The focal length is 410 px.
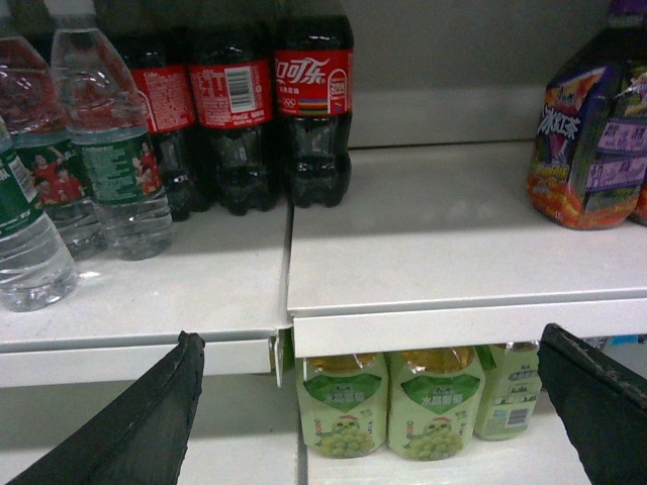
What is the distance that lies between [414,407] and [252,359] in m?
0.20

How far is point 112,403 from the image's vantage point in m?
0.07

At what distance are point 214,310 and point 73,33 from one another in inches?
9.23

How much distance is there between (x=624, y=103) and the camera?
0.32m

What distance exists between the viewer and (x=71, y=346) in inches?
11.77

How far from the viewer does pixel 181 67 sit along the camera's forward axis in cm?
38.0

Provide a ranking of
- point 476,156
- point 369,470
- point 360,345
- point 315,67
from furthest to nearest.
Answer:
1. point 476,156
2. point 369,470
3. point 315,67
4. point 360,345

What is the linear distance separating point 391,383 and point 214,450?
0.25 m

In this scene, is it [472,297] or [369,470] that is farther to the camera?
[369,470]

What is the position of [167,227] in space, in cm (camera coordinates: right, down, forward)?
(-16.1, -2.3, 39.4)

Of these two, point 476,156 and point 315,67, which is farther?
point 476,156

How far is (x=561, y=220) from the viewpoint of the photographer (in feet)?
1.26

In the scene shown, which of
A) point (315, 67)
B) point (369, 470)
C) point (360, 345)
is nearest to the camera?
point (360, 345)

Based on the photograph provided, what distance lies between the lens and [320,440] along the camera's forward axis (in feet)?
1.47

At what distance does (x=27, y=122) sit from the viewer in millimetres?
317

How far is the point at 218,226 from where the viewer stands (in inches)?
17.02

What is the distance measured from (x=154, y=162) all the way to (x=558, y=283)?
360mm

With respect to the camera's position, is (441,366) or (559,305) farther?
(441,366)

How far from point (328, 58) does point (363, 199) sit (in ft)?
0.52

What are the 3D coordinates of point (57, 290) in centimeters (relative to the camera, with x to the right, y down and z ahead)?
(-22.7, 3.2, 33.0)

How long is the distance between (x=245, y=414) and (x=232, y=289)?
0.26 metres

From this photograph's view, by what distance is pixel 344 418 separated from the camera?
429 millimetres

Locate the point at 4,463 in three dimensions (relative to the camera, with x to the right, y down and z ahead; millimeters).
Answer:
(-390, 254, 480)
